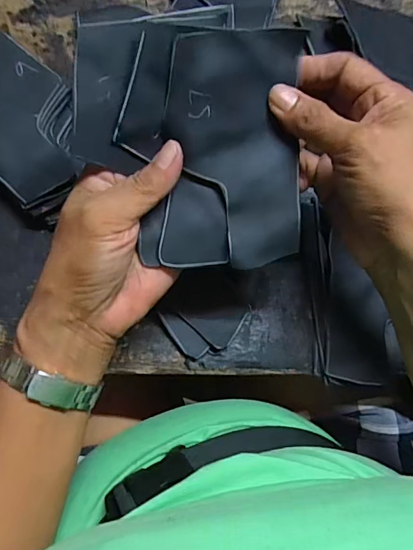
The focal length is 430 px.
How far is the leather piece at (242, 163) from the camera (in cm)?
23.3
